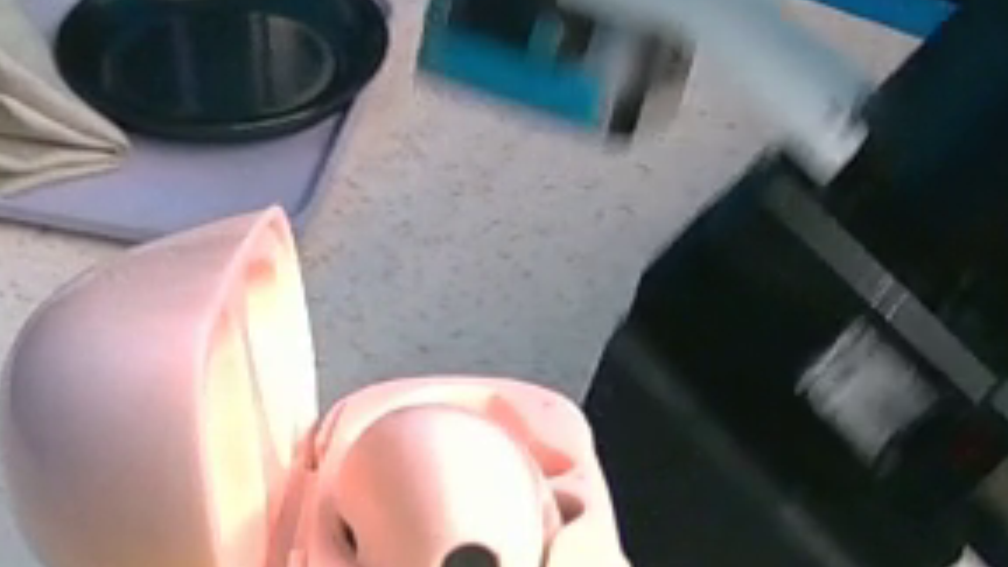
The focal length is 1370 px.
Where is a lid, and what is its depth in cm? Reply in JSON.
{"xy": [159, 383], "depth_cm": 7.3}
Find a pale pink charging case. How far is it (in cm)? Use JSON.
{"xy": [425, 530], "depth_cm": 7.5}
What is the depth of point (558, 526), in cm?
8.3
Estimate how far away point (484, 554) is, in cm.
7.5
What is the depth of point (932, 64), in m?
0.204
